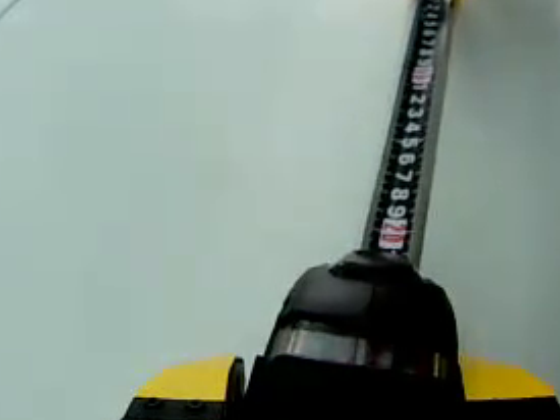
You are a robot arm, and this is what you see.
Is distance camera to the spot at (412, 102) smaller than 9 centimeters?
No.
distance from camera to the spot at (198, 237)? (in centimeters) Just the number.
19.5
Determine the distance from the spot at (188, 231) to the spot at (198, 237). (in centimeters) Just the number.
0.6
